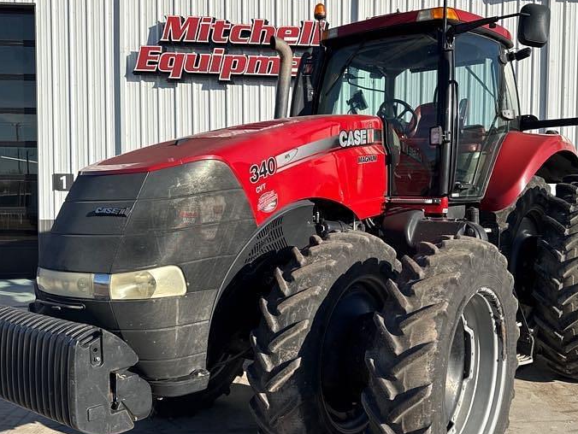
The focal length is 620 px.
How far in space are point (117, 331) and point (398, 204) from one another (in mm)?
1981

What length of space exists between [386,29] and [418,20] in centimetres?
25

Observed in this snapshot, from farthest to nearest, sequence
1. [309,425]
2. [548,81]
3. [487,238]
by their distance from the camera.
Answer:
[548,81], [487,238], [309,425]

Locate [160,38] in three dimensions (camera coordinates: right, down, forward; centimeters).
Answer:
(-195, -273, 962)

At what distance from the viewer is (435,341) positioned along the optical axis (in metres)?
2.50

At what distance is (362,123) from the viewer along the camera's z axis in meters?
3.63

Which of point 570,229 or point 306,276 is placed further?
point 570,229

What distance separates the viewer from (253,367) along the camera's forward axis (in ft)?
8.93

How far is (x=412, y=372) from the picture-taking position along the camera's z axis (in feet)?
8.05

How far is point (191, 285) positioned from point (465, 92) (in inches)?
96.9

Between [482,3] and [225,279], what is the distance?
28.1 feet

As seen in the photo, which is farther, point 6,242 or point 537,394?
point 6,242

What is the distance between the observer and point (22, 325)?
270 centimetres

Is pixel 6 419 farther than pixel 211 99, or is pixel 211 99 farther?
pixel 211 99

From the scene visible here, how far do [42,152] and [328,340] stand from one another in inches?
315

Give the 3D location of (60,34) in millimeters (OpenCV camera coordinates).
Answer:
(-3467, -2771, 9696)

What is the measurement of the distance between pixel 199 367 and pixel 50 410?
614 mm

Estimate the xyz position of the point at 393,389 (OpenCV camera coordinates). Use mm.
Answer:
(425, 698, 2451)

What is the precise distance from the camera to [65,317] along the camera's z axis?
277 cm

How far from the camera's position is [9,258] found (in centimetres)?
1011

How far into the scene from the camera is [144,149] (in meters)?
3.31

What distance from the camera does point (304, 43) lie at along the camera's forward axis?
974cm

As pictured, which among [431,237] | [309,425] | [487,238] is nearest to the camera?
[309,425]
